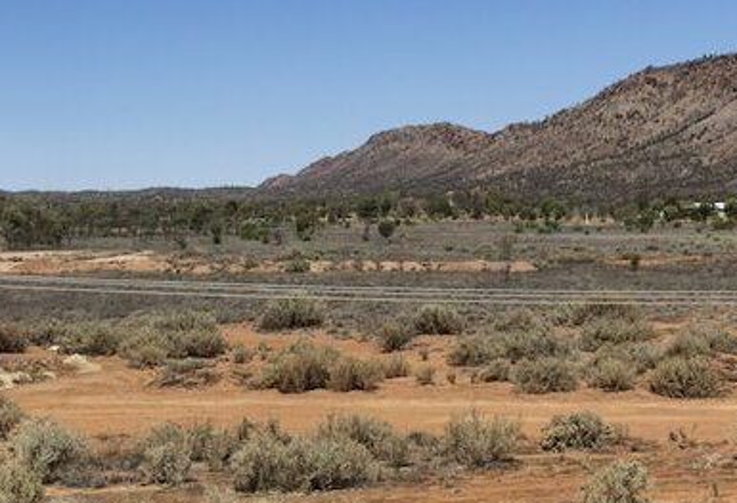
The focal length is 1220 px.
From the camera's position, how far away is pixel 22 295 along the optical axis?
157ft

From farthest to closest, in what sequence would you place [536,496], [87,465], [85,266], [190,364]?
[85,266] → [190,364] → [87,465] → [536,496]

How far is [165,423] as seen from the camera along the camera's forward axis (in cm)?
1995

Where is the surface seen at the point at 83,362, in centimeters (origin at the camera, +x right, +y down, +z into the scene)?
(-685, 265, 3063)

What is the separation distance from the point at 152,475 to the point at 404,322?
57.6ft

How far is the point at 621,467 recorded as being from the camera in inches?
561

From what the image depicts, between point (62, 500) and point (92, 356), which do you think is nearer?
point (62, 500)

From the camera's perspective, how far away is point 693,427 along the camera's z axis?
19.9 meters

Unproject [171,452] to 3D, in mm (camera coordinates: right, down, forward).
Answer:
(-2713, 2783, 17592)

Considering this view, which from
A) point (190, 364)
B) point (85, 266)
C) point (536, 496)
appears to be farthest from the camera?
point (85, 266)

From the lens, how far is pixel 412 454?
18.1 m

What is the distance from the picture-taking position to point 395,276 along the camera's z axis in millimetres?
55175

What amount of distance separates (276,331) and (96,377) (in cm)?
813

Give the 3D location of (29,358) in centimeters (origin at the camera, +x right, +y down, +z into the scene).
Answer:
(-850, 267, 3212)

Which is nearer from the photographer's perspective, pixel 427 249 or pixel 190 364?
pixel 190 364

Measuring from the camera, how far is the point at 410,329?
110 feet

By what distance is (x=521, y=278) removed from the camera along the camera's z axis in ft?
174

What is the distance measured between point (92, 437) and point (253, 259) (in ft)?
163

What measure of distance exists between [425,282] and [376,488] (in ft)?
117

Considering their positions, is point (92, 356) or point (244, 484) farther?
point (92, 356)

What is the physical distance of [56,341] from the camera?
3480cm

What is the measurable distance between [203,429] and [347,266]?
4380cm

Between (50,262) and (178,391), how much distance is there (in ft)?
160
